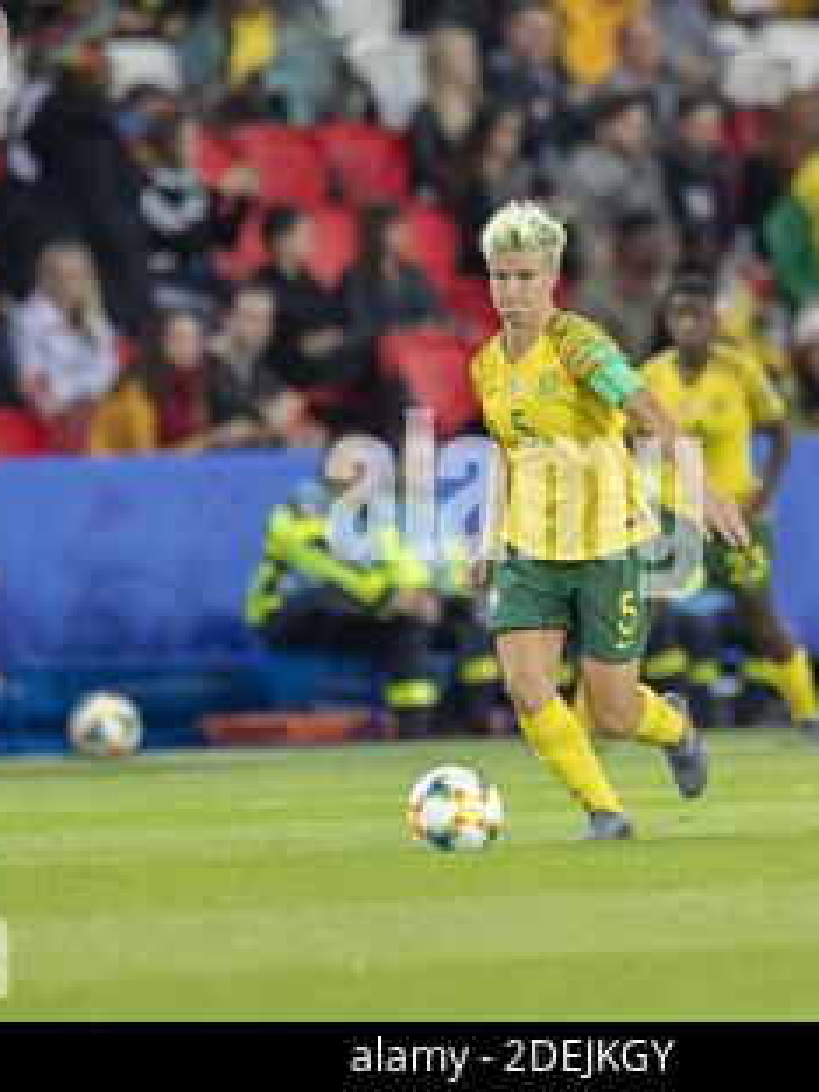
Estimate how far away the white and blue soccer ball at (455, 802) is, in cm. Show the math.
Edges: (406, 810), (504, 810)
Actual size ≈ 34.2 cm
Size in the image = 504 - 406 = 98 px
Focal length ≈ 4280 px
Distance from the camera = focal length · actual size / size in the image = 4280 · 34.2 / 98 = 1493.6 cm
